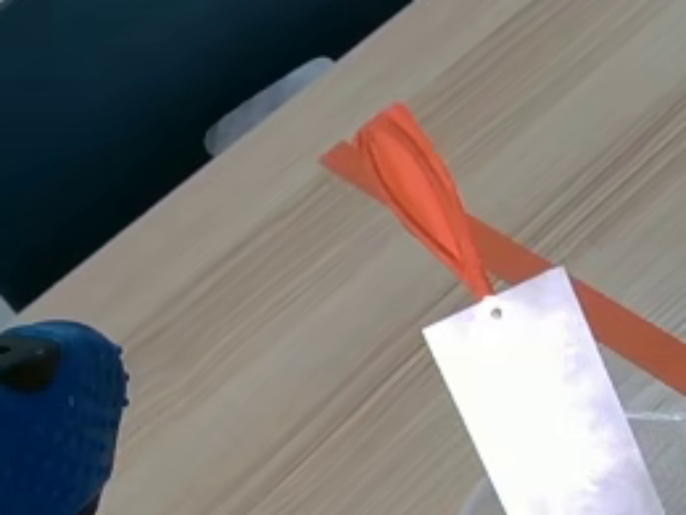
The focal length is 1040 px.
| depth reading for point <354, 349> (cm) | 48 |
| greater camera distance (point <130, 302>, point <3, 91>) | point <3, 91> |
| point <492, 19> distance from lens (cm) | 63 |
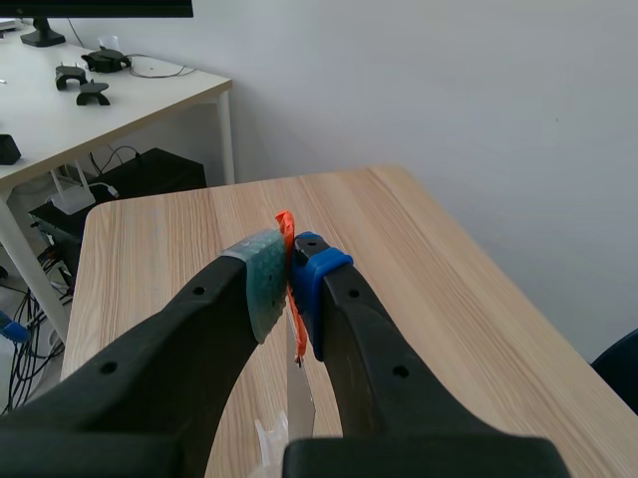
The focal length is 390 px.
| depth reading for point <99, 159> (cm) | 129 |
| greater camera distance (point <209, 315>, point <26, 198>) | point <26, 198> |
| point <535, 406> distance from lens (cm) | 44 |
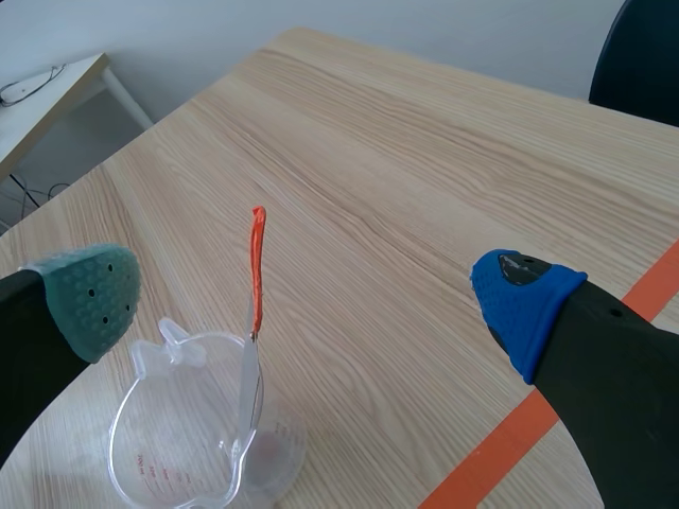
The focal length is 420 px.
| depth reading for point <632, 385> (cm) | 7 |
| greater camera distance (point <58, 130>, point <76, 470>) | point <58, 130> |
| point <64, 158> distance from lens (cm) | 122 |
